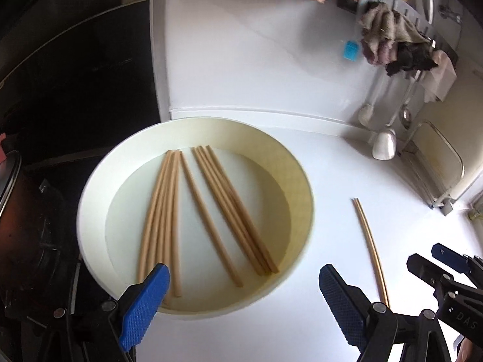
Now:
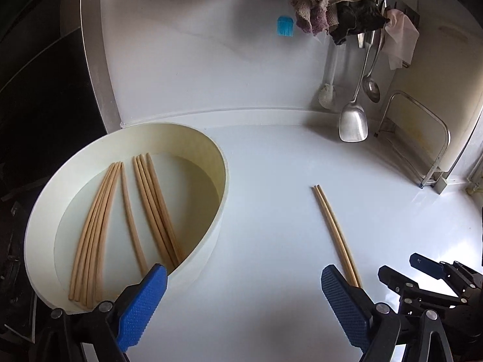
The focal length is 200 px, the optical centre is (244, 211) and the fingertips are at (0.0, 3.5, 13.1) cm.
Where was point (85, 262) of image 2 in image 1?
[155, 252]
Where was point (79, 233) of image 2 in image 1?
[141, 220]
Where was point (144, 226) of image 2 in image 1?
[220, 220]
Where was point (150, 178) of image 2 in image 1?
[218, 172]
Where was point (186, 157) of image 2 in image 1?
[249, 157]
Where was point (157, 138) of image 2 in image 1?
[220, 134]
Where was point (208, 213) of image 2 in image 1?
[283, 216]
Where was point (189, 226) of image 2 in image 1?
[266, 225]
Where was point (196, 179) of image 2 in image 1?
[264, 181]
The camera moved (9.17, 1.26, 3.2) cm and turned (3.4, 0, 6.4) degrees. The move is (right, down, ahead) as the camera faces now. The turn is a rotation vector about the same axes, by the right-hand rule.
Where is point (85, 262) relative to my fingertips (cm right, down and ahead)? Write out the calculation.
Same point in image 1: (155, 252)
Lens distortion: too large to triangulate
Depth by eye ~ 17.5 cm
Right of the camera ~ -18.9 cm
Down from the camera ~ 6.1 cm
From the fingertips = (right, down, depth) - fingertips = (-18.9, 6.1, 17.5) - (0.0, 3.5, 13.1) = (-18.9, 2.6, 4.4) cm
Would the fingertips close on that exact spot? no
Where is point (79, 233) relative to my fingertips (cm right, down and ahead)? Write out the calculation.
Same point in image 1: (141, 220)
Lens distortion: too large to triangulate
Depth by eye ~ 20.0 cm
Right of the camera ~ -22.3 cm
Down from the camera ~ 3.0 cm
From the fingertips = (right, down, depth) - fingertips = (-22.3, 3.0, 20.0) - (0.0, 3.5, 13.1) = (-22.3, -0.5, 6.9) cm
Would the fingertips close on that exact spot? no
